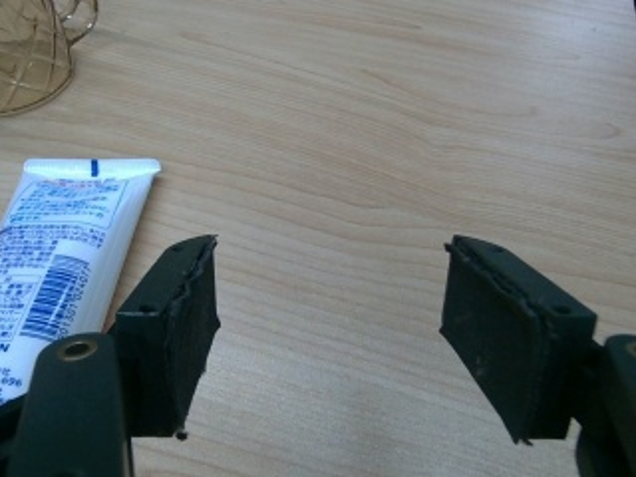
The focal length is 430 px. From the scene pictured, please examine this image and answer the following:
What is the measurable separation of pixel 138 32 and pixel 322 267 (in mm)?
200

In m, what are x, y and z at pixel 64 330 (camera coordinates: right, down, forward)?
(-0.079, 0.029, 0.129)

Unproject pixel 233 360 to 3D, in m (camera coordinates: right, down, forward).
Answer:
(-0.031, 0.044, 0.154)

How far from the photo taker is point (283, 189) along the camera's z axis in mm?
199

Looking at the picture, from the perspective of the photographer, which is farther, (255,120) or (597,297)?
(255,120)

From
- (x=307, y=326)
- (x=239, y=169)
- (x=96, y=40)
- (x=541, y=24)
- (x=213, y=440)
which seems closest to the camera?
(x=213, y=440)

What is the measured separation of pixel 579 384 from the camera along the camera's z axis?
71mm

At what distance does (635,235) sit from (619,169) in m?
0.040

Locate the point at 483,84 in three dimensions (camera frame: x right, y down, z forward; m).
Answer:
(0.094, -0.088, 0.252)

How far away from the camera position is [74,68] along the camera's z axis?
0.240m

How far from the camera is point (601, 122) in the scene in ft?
0.783

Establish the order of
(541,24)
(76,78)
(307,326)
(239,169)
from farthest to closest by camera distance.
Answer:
1. (541,24)
2. (76,78)
3. (239,169)
4. (307,326)

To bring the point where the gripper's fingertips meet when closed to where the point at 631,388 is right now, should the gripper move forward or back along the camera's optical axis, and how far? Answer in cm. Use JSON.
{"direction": "back", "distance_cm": 5.4}

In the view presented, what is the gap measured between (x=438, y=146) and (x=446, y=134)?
0.011 metres

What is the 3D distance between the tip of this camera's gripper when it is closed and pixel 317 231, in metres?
0.076

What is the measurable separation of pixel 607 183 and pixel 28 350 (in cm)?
24.8

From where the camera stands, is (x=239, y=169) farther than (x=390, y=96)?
No

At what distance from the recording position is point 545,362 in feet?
0.232

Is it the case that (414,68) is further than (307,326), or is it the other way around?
(414,68)

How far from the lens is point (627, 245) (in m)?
0.194

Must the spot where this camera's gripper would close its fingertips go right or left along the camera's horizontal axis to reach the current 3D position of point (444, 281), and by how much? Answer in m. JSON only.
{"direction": "right", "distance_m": 0.048}

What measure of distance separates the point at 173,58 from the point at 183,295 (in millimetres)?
217

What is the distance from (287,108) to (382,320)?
0.415ft

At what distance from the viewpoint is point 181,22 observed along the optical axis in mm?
272

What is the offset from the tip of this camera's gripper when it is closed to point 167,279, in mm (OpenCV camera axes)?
(-31, 1, -33)

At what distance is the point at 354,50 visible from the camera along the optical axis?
26.3 cm

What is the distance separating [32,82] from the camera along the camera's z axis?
21.4 cm
